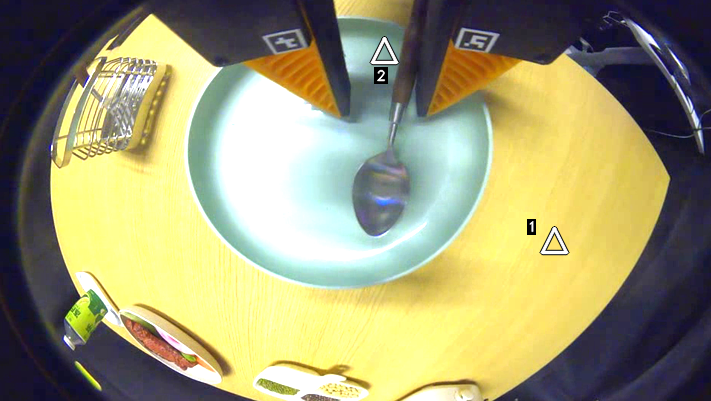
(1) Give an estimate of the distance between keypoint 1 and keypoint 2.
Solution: 257 millimeters.
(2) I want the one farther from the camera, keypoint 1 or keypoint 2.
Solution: Keypoint 1.
